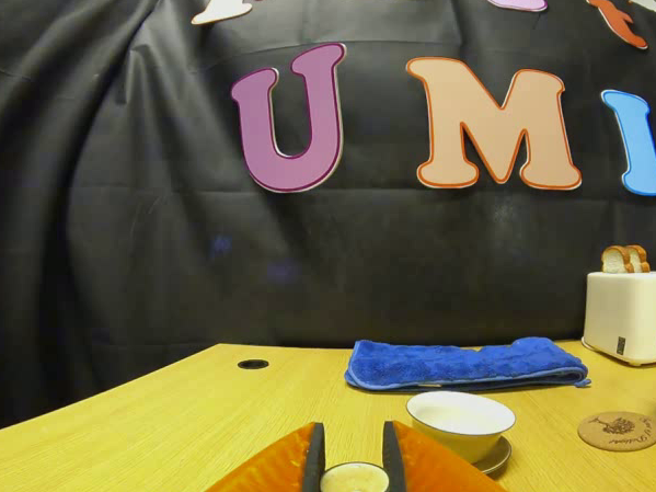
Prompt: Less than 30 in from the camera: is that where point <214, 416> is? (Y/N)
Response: Y

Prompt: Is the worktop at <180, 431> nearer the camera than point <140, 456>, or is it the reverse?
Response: point <140, 456>

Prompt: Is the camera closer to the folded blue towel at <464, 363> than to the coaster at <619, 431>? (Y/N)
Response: N

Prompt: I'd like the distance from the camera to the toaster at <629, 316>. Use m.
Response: 0.37 m

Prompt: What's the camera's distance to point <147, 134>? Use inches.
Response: 26 in

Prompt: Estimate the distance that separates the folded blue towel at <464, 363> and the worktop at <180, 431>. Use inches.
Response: 14 in

